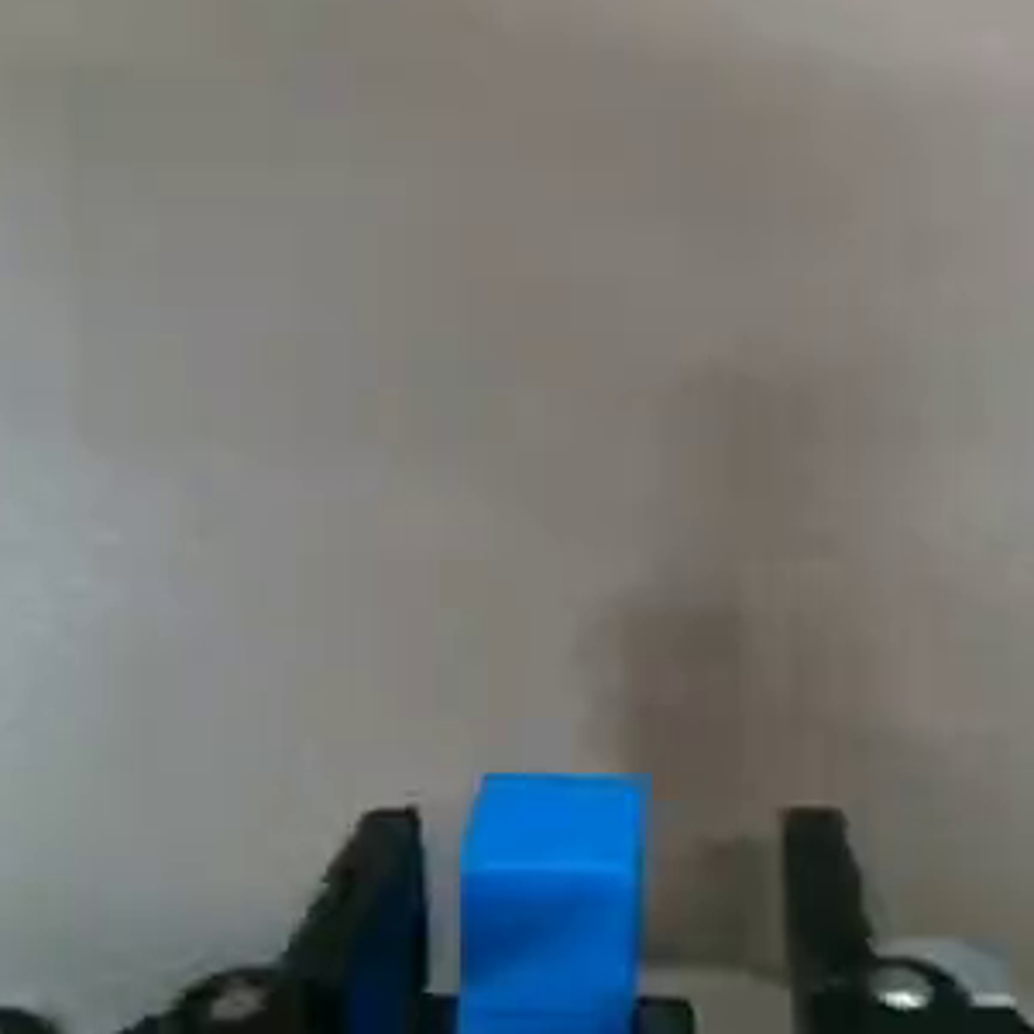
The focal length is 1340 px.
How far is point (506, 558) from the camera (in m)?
0.17
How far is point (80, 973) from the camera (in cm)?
19.2
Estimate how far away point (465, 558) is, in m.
0.17
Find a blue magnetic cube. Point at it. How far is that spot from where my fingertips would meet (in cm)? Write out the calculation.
Where the fingertips would meet: pixel (611, 860), depth ≈ 15.6 cm
Blue magnetic cube: pixel (554, 843), depth ≈ 12.6 cm
Ahead = object depth - fingertip depth = 12.6 - 15.6 = -3.0 cm
Right of the fingertips ≈ -0.4 cm
Down from the fingertips ≈ -1.2 cm
Total distance = √(ahead² + right² + down²) = √((-3.0)² + (-0.4)² + (-1.2)²) = 3.3 cm
